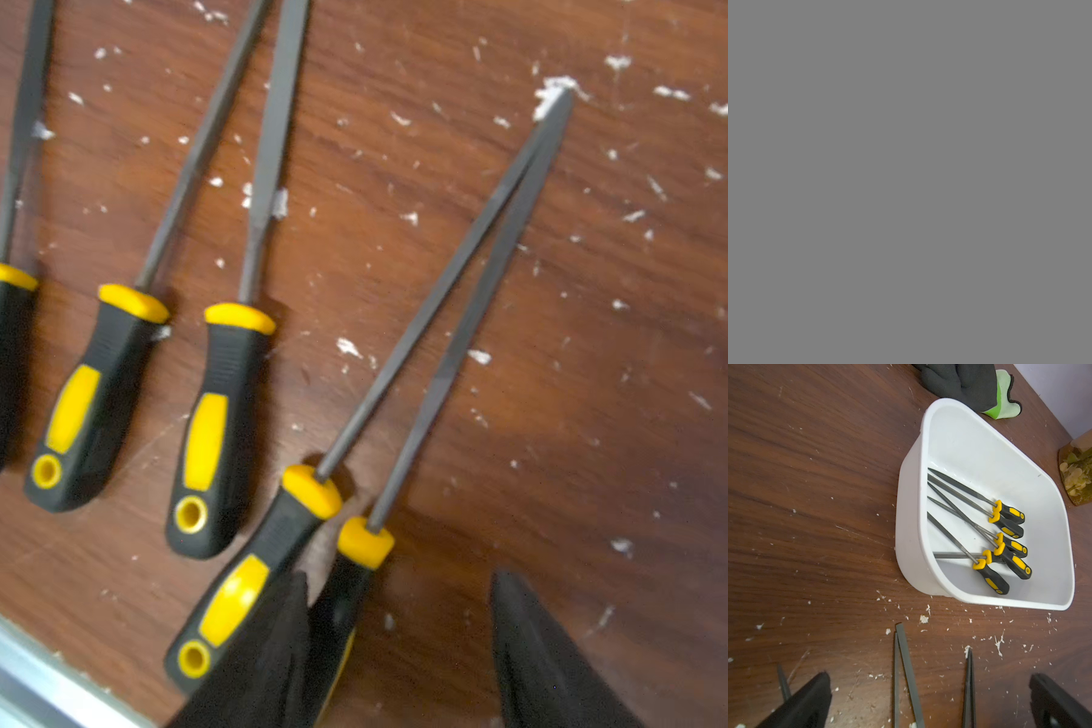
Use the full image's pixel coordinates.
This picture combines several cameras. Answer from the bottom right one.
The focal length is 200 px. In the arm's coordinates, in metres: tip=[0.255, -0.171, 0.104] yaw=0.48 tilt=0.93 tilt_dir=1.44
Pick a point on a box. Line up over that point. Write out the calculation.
Box: pixel (967, 506)
Spot straight below the gripper: (861, 652)
Gap right in the picture ≈ 0.121 m
Gap up in the picture ≈ 0.153 m
Picture right, in the arm's axes = (cos(yaw), sin(yaw)) = (cos(0.48), sin(0.48)) = (0.887, 0.462)
Picture up, in the arm's axes = (-sin(yaw), cos(yaw)) = (-0.462, 0.887)
Move = gap right * picture right + gap up * picture up = 0.121 * (0.887, 0.462) + 0.153 * (-0.462, 0.887) = (0.037, 0.192) m
Goal = tip + move = (0.255, -0.171) + (0.037, 0.192) = (0.292, 0.021) m
Length of the move = sqrt(0.037^2 + 0.192^2) = 0.196 m
Lined up before the move (within 0.02 m)? 0.196 >= 0.02, so no
